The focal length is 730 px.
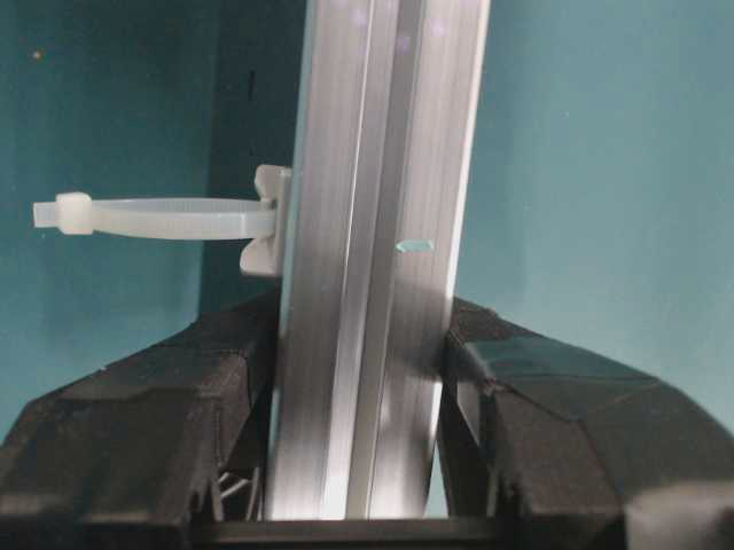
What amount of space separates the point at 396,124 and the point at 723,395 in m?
0.117

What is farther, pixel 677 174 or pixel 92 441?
pixel 677 174

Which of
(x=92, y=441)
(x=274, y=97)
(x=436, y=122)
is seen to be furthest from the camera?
(x=274, y=97)

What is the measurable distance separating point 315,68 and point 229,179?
5.3cm

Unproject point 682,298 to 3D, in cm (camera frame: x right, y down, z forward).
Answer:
(7.8, 0.7, 17.3)

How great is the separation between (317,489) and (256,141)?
7.5 centimetres

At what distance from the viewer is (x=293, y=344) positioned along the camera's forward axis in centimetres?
11.7

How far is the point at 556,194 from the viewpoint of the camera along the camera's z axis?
16.8 centimetres

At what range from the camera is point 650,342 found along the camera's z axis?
17.5cm

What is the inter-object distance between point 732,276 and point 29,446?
0.158 metres

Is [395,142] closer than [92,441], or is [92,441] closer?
[92,441]

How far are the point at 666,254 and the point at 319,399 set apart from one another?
9.8 centimetres

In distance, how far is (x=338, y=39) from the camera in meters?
0.110

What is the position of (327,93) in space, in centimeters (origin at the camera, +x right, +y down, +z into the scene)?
(-0.4, -2.7, 11.1)

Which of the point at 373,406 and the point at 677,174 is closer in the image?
the point at 373,406

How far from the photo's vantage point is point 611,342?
174 mm

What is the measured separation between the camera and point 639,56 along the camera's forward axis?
0.162 metres

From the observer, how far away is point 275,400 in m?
0.119

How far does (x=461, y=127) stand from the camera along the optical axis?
11.5cm

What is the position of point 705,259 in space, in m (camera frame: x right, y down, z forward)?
(0.083, -0.003, 0.171)

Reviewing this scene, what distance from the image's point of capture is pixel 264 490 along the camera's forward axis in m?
0.122

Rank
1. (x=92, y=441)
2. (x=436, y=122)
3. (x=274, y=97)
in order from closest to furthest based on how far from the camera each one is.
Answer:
(x=92, y=441) → (x=436, y=122) → (x=274, y=97)

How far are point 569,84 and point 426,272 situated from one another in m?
0.072
